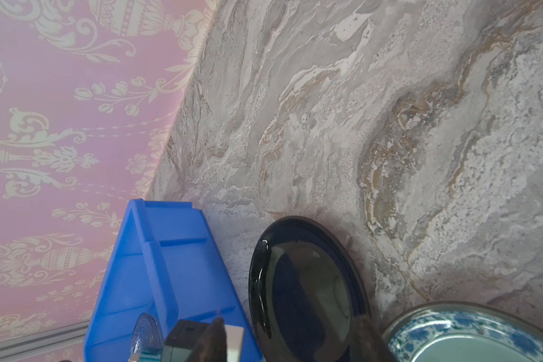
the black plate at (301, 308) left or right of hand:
Right.
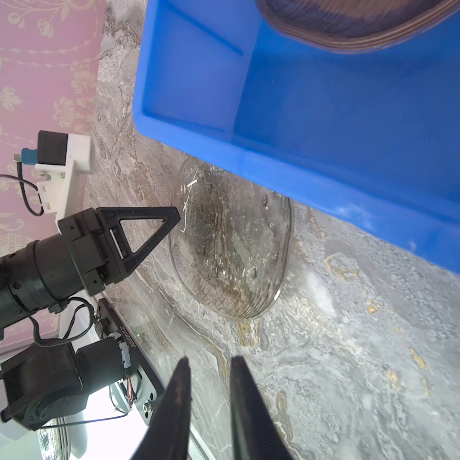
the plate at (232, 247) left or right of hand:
Right.
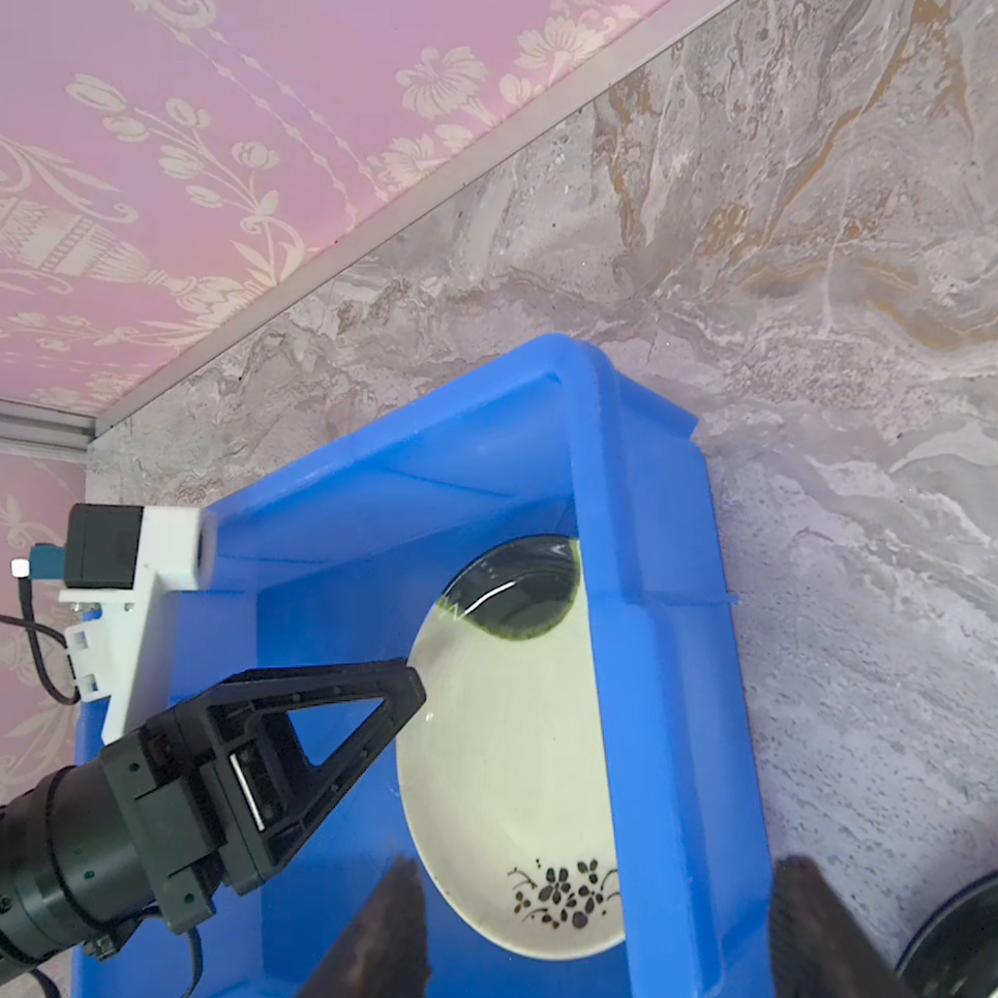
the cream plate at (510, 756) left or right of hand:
Left.
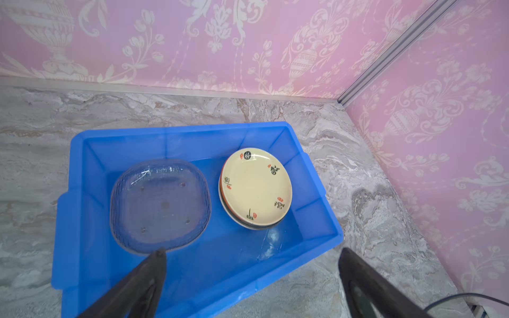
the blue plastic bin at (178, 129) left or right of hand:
Left.
